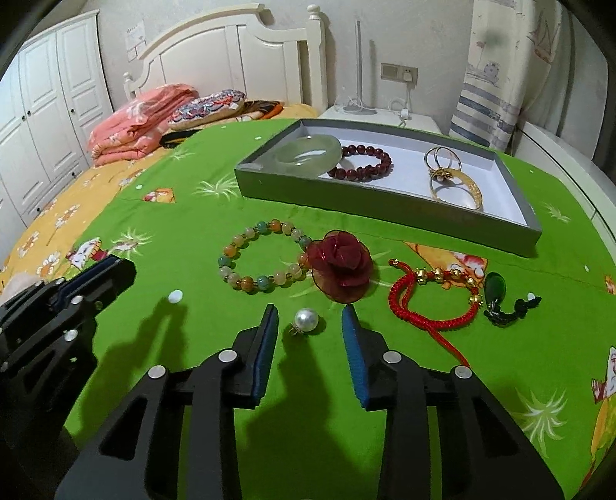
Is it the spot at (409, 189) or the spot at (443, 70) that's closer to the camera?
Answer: The spot at (409, 189)
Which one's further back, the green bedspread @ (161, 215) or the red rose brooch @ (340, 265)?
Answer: The green bedspread
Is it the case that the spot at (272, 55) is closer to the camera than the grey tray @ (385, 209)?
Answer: No
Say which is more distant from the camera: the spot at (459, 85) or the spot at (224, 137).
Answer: The spot at (459, 85)
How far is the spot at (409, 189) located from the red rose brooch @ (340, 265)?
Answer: 5.4 inches
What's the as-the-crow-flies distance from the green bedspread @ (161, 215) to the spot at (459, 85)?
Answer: 49.2 inches
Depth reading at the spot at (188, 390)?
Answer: 2.4 inches
